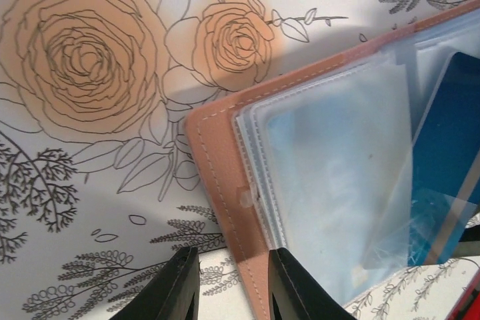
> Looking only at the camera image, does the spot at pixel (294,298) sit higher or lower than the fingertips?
In the camera image, the spot at pixel (294,298) appears lower than the fingertips.
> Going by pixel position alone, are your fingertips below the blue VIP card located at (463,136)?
Yes.
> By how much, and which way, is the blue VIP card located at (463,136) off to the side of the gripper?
Should be 9.6cm right.
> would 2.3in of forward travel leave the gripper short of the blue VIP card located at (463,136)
no
